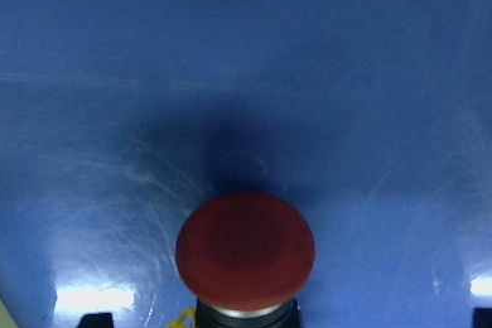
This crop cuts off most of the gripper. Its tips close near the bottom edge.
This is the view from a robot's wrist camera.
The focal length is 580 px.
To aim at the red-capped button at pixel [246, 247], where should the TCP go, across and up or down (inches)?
0.5 to the left / 0.8 up
